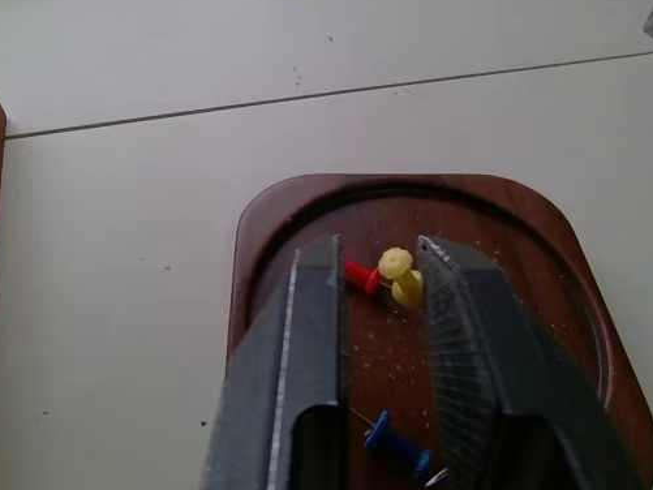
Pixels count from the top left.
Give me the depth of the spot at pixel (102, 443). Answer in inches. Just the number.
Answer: 4.8
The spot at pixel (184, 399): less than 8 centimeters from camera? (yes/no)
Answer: No
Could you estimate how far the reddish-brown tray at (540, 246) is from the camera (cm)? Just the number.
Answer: 15.6
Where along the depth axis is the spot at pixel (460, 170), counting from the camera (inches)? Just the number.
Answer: 7.3
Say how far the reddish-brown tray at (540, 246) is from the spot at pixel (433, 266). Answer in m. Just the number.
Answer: 0.081
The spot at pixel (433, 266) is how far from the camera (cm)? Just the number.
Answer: 8.9
